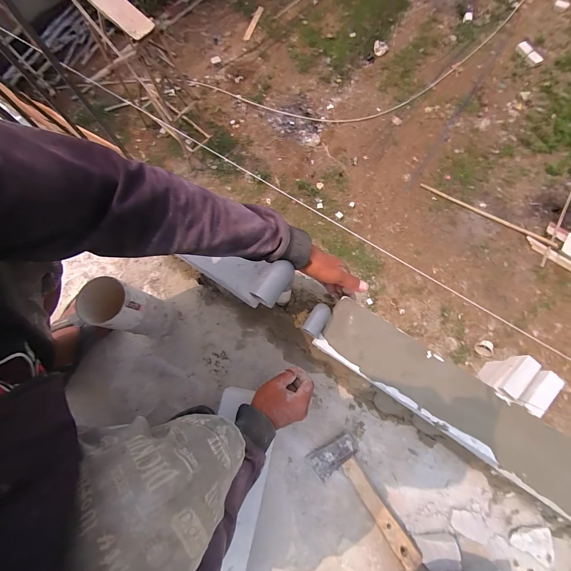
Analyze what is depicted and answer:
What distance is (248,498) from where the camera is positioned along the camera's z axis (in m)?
0.447

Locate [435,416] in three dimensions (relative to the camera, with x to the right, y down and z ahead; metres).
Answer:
(0.228, 0.200, 0.415)

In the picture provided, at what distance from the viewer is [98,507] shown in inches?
6.73

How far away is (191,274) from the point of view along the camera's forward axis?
2.034 feet

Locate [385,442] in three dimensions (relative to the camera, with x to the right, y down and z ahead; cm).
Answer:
(19.2, 30.4, 52.7)

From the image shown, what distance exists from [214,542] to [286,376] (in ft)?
0.716

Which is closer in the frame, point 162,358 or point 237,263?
point 237,263

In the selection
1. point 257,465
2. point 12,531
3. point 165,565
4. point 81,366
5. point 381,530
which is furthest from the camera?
point 81,366

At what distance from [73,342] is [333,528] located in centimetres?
58.7

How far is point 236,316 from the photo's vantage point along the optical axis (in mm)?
601

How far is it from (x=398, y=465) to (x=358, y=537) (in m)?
0.141

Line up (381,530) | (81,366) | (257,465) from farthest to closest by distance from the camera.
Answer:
(81,366)
(381,530)
(257,465)

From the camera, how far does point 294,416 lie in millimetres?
433

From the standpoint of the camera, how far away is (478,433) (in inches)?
16.01

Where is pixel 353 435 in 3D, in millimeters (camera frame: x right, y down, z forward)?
(134, 293, 533)

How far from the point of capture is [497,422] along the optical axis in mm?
408

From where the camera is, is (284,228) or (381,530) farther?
(381,530)

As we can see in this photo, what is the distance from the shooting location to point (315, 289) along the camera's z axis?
23.77 inches

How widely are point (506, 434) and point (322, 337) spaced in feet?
0.997

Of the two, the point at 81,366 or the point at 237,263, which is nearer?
the point at 237,263

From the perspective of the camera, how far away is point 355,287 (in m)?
0.435

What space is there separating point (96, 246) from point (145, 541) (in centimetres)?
25.8

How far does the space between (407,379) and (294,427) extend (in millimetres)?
245
